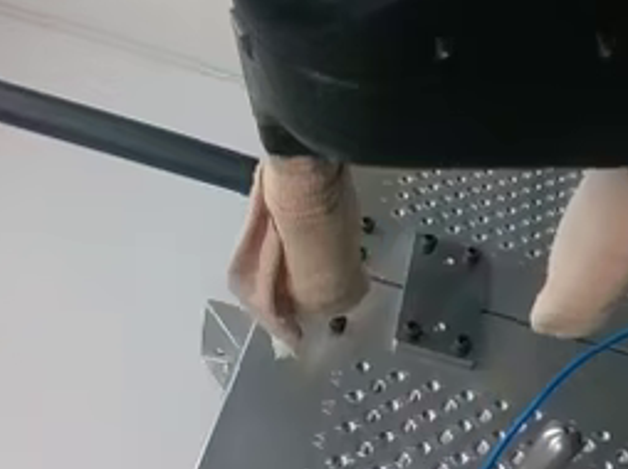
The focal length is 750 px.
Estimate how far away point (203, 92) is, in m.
1.709
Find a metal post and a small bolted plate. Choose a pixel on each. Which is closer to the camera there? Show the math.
Metal post: pixel (540, 462), depth ≈ 21.7 cm
Small bolted plate: pixel (443, 309), depth ≈ 45.3 cm
Compare the depths: 21.7 < 45.3
Closer to the camera: metal post
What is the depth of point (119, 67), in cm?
168.4
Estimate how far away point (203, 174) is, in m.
0.552
